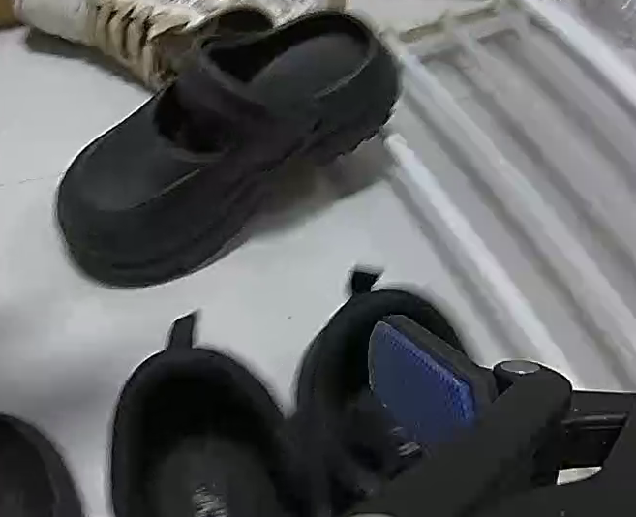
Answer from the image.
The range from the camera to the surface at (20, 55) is 61.6 cm.
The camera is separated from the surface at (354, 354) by 36.0 cm.
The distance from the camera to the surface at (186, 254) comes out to 47.3 cm.
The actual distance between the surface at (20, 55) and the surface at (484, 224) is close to 44.2 cm.
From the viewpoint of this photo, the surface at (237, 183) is 45.9 cm away.
